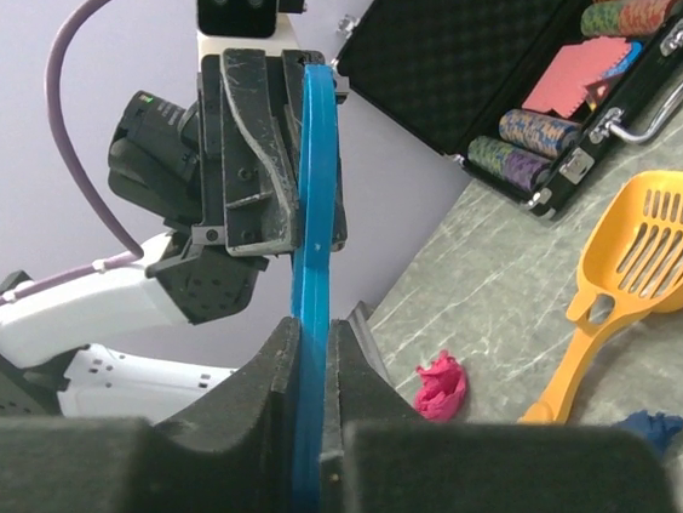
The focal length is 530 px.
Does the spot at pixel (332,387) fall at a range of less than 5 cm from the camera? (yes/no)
No.
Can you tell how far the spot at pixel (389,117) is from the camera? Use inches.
It's 27.5 in away.
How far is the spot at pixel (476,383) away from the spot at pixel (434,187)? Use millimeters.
Roughly 340 mm in a straight line.
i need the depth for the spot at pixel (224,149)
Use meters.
0.255 m or so.
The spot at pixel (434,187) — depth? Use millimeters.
765 mm, roughly.
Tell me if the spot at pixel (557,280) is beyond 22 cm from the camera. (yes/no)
Yes.
